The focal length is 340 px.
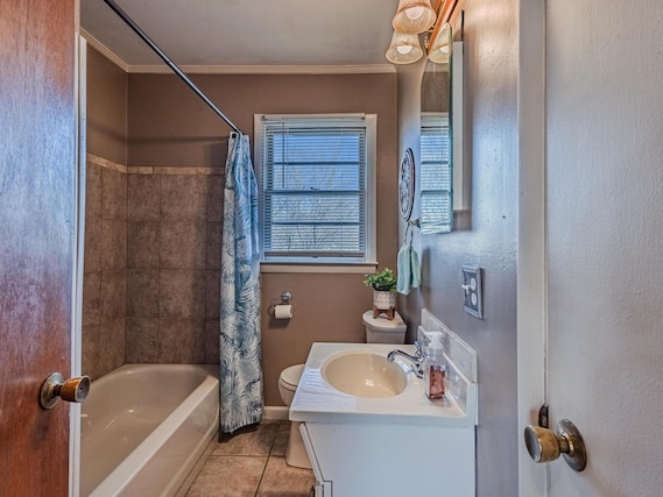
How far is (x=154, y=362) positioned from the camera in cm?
251

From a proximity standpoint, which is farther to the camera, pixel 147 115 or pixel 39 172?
pixel 147 115

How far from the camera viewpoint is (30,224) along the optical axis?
0.64 metres

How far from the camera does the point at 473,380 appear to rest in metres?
1.03

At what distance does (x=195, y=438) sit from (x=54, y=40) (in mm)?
1929

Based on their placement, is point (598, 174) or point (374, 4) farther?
point (374, 4)

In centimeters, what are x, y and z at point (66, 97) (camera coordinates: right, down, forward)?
(-57, -33, 76)

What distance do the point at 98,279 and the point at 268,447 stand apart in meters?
1.54

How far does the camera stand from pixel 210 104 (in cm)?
209

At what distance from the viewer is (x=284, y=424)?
96.1 inches

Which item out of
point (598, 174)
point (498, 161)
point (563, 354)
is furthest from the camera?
point (498, 161)

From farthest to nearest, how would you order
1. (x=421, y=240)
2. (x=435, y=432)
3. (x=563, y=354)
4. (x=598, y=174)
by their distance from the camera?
1. (x=421, y=240)
2. (x=435, y=432)
3. (x=563, y=354)
4. (x=598, y=174)

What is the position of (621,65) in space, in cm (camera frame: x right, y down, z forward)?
(40, -25, 47)

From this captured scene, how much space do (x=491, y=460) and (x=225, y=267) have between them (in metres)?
1.79

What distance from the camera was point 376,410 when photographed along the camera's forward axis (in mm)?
1071

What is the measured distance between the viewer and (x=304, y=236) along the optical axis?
257cm

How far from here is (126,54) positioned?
2.40 m

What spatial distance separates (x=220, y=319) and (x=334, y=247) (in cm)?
94

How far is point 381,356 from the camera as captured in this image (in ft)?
5.42

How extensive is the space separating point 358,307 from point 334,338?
28 cm

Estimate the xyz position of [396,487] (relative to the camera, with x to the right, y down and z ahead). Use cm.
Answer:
(20, 72, 104)

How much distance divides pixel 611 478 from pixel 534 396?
0.67 feet

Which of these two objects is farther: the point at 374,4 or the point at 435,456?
the point at 374,4
